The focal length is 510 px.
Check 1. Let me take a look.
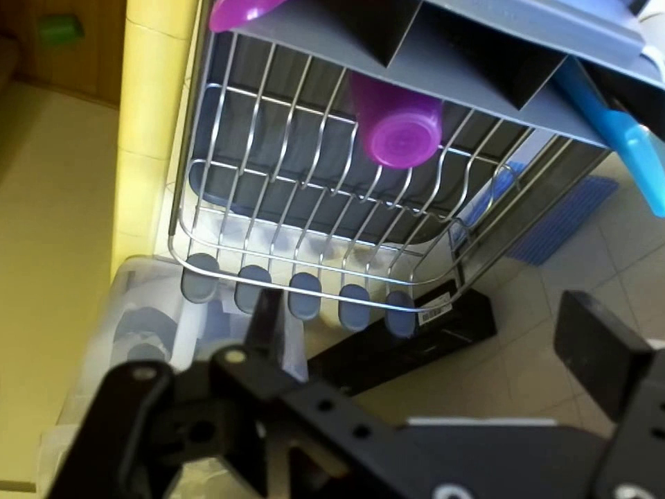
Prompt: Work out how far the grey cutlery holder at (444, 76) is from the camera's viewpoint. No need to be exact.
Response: 325 mm

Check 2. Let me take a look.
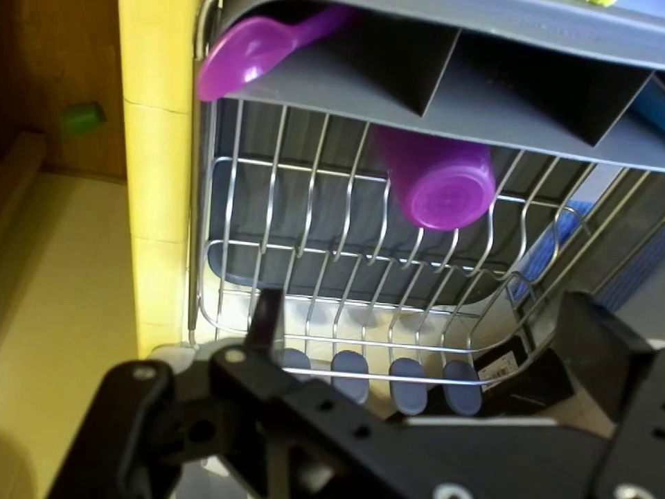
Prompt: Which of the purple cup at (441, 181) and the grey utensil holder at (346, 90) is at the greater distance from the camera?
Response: The purple cup

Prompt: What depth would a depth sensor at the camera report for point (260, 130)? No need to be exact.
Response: 371 mm

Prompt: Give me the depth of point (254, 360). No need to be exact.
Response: 113 mm

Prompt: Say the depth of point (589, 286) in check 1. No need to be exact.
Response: 627 mm

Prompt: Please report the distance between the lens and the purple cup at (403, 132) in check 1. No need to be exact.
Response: 359 mm

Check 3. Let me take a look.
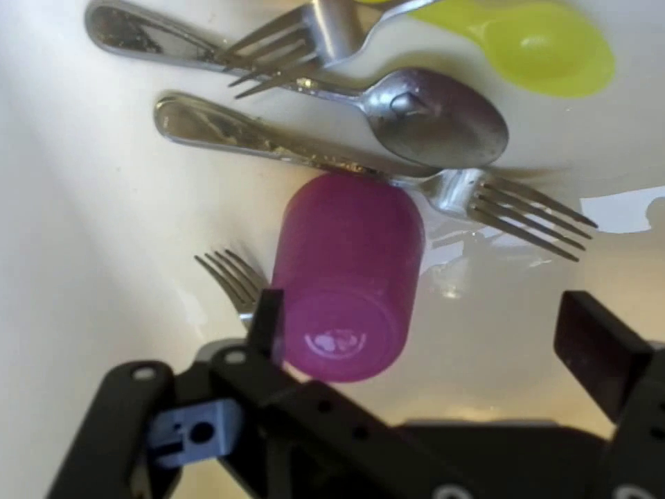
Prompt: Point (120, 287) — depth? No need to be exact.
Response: 293 mm

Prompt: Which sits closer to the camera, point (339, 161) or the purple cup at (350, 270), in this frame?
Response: The purple cup at (350, 270)

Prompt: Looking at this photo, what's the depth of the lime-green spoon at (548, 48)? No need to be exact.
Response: 216 mm

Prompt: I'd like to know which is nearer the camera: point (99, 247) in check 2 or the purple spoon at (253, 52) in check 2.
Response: The purple spoon at (253, 52) in check 2

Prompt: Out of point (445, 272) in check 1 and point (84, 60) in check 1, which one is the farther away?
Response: Point (84, 60) in check 1

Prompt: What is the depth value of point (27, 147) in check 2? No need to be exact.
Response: 1329 mm

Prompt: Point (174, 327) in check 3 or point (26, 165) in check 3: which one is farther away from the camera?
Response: Point (174, 327) in check 3

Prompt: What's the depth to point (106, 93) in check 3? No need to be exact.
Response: 247 mm

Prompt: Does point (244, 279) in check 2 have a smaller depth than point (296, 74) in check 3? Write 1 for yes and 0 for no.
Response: 0

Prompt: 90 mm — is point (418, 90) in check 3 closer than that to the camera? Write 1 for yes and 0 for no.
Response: 0

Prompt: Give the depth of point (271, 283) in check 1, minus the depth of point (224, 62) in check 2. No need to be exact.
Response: 353 mm

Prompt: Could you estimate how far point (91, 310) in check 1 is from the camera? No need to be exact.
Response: 1177 mm

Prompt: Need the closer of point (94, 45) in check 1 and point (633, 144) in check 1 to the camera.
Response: Point (633, 144) in check 1

